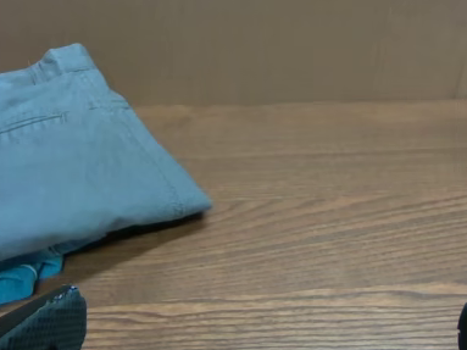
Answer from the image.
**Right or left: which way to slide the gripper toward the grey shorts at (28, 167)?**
left

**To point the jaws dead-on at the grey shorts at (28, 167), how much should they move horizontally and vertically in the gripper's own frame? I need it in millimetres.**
194 left, 63 down

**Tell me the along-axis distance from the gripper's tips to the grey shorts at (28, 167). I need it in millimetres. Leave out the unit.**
207

